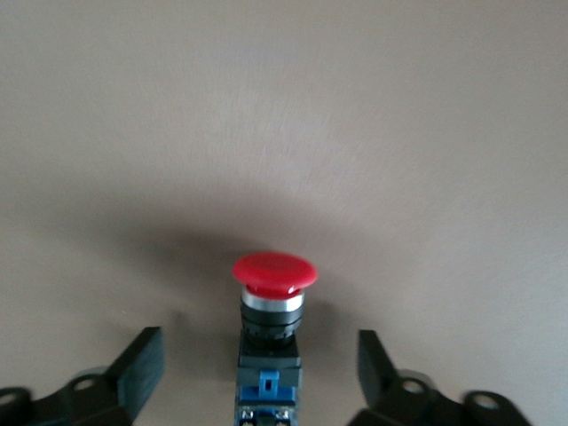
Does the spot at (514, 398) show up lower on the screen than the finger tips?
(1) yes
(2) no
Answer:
(1) yes
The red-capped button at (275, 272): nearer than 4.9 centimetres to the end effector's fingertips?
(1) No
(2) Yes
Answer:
(2) Yes
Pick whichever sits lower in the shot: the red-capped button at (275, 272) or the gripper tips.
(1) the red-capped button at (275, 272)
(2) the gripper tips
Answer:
(2) the gripper tips
